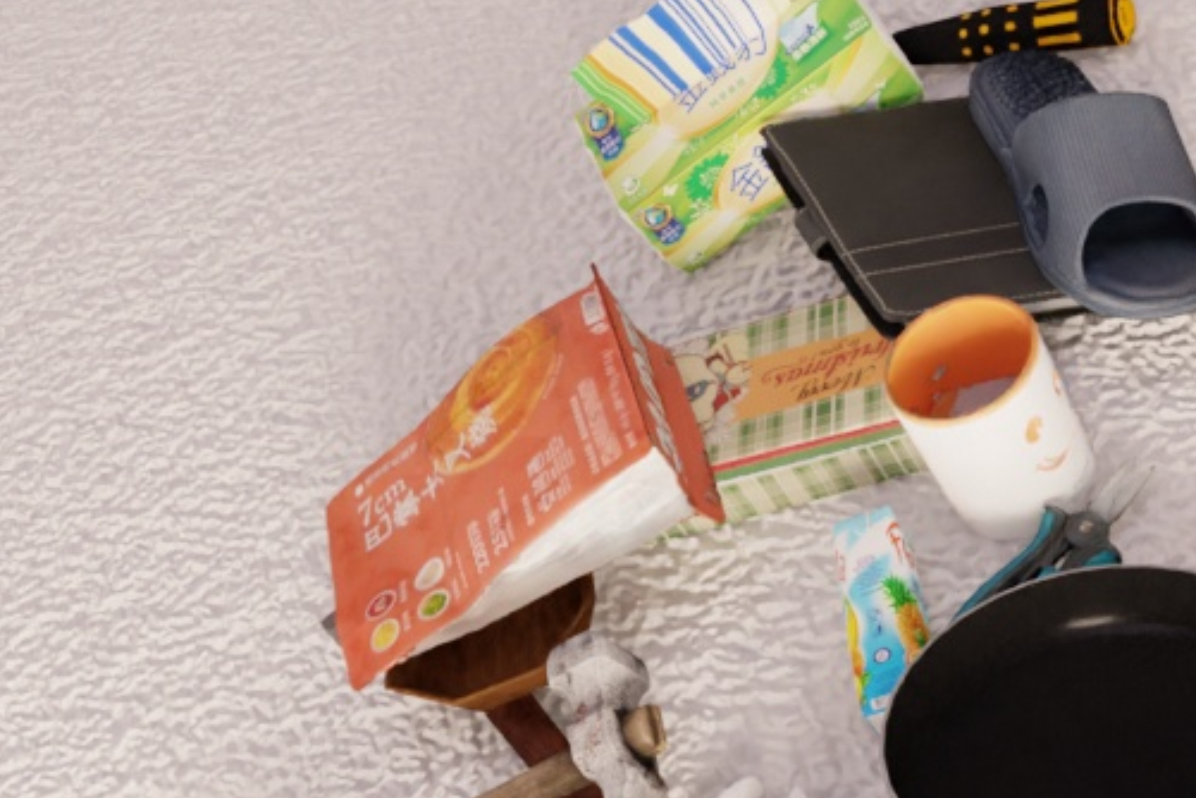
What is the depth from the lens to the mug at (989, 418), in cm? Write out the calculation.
Edges: (928, 308), (1033, 530)
Actual size across the view ≈ 12.6 cm
Size in the image = √((1033 - 928)² + (530 - 308)²) = 246 px
Focal length ≈ 2190 px
Distance = focal length · actual size / size in the image = 2190 · 12.6 / 246 = 112.2 cm
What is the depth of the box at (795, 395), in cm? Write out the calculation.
Edges: (690, 402), (890, 343)
Actual size across the view ≈ 11.7 cm
Size in the image = √((890 - 690)² + (402 - 343)²) = 209 px
Distance = focal length · actual size / size in the image = 2190 · 11.7 / 209 = 122.6 cm
